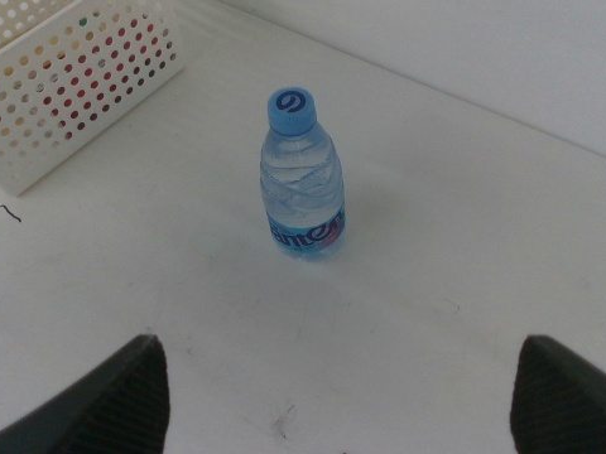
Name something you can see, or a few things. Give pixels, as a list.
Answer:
- water bottle (303,177)

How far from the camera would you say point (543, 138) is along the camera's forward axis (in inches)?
21.86

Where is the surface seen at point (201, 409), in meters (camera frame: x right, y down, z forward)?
(-0.075, 0.135, 0.423)

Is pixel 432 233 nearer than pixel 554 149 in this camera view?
Yes

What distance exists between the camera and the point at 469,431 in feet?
1.330

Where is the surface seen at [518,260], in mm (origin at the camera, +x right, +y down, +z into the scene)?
(181, 28, 482)

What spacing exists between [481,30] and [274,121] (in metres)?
0.257

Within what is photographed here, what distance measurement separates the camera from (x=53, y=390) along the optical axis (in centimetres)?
43.6

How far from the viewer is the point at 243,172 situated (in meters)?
0.550

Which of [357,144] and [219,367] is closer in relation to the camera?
[219,367]

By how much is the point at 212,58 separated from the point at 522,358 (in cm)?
59.2

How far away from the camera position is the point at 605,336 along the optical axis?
0.441 m

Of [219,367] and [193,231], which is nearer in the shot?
[219,367]

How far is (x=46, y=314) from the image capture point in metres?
0.473

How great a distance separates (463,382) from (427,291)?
0.078m

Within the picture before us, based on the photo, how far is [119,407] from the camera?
3.66 inches

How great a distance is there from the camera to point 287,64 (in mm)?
634

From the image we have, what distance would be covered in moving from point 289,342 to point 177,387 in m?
0.092
